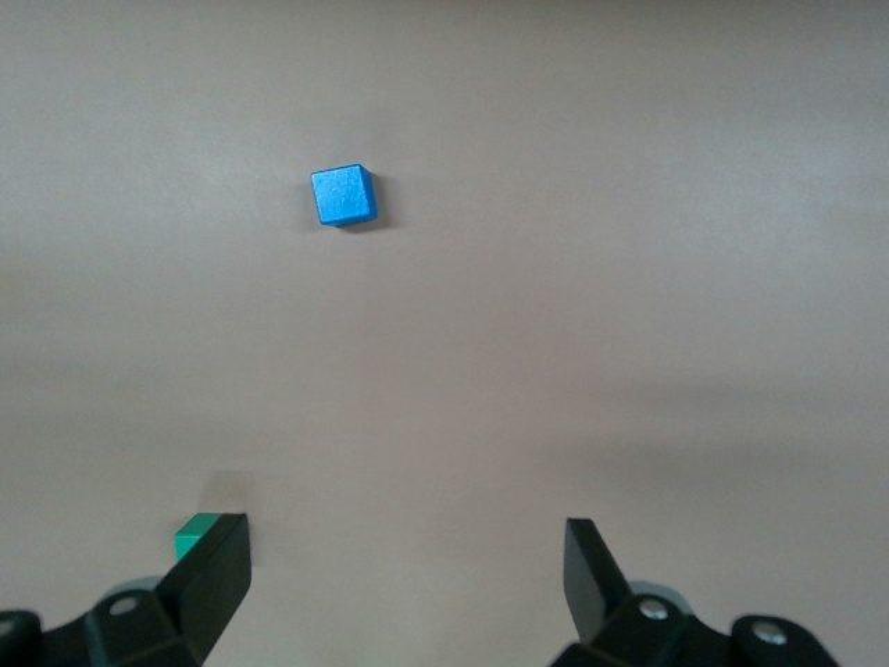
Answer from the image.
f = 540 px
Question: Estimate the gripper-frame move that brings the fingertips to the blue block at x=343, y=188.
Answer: 3.3 in to the left, 6.2 in up and 14.3 in forward

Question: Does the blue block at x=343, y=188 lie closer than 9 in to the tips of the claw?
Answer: no

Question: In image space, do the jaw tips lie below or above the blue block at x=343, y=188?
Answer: below

